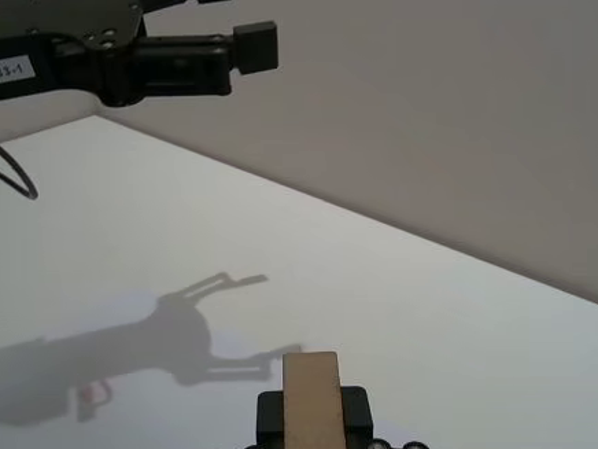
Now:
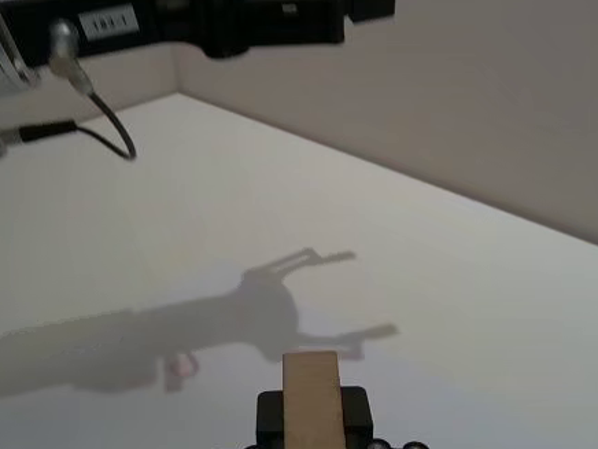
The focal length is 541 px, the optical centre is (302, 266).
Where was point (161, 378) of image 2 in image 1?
[73, 407]
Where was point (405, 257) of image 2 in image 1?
[314, 278]
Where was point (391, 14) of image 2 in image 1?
[276, 68]
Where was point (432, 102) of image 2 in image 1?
[338, 131]
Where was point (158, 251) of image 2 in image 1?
[71, 279]
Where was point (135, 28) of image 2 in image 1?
[31, 75]
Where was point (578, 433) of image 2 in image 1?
[466, 436]
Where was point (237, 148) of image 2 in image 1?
[153, 173]
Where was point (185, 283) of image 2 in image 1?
[99, 311]
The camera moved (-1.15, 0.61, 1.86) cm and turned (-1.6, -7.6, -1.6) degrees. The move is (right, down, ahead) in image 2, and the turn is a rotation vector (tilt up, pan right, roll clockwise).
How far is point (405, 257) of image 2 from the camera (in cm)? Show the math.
In image 1: (314, 278)
Lens distortion: small
Corrected for the turn = (314, 278) rotated by (1.6, 7.6, 1.6) degrees = (386, 264)
Shift in x = 386 - 405 = -19 px
Pixels from centre = 386 - 302 = 84 px
Depth = (focal length · move right - pixels from centre · move ahead) / shift = (541 · (-1.15) - 84 · 1.86) / (-19) = (-622.15 - 156.24) / (-19) = -778.39 / (-19) = 41.0 cm
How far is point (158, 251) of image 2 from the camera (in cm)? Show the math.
In image 1: (71, 279)
Lens distortion: small
Corrected for the turn = (71, 279) rotated by (1.6, 7.6, 1.6) degrees = (152, 258)
Shift in y = 258 - 251 = 7 px, too small to triangulate
Estimated depth ≈ 43.2 cm
